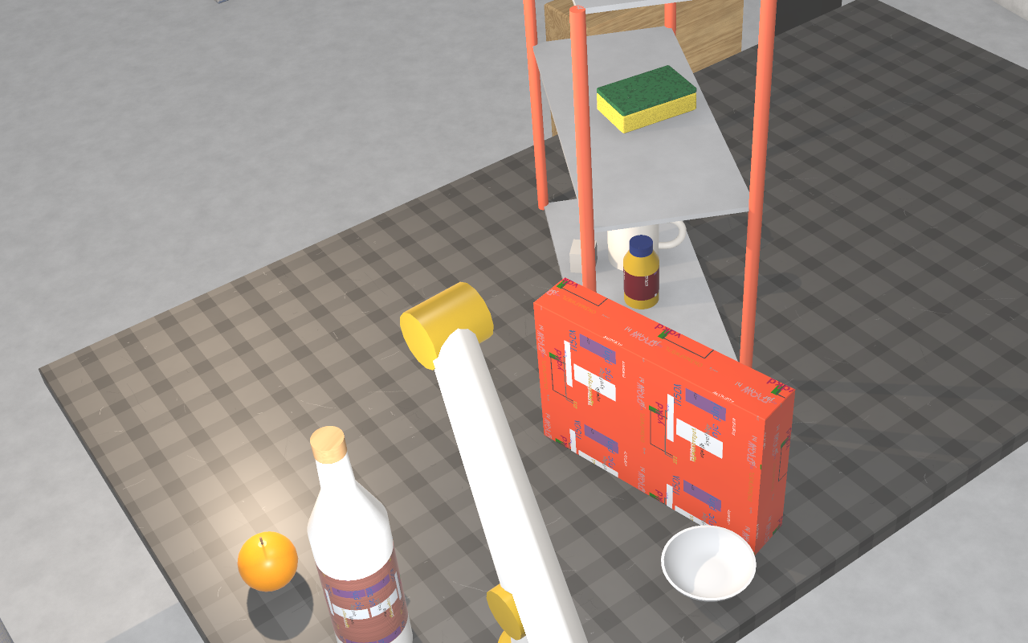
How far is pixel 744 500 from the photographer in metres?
1.32

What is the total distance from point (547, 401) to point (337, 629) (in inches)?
14.45

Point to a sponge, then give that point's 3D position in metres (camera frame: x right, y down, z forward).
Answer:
(646,99), at (0.155, -0.261, 1.513)

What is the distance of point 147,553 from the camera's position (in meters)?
2.62

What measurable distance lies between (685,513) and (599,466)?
120 millimetres

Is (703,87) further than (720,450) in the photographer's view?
Yes

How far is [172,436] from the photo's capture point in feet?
5.14

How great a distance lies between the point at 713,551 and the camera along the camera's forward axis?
137.0 centimetres

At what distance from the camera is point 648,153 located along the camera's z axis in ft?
4.86

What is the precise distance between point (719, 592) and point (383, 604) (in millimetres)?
351

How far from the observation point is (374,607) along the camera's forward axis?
1.23 m

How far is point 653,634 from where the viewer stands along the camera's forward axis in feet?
4.28

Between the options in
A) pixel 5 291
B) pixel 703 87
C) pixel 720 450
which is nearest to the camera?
pixel 720 450

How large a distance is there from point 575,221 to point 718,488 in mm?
590

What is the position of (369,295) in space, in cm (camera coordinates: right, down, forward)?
(-19.7, -3.5, 174.4)

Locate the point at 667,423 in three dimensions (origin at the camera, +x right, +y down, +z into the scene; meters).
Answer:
(0.161, 0.107, 1.342)

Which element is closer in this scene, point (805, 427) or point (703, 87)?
point (805, 427)

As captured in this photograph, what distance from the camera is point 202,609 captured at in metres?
1.37
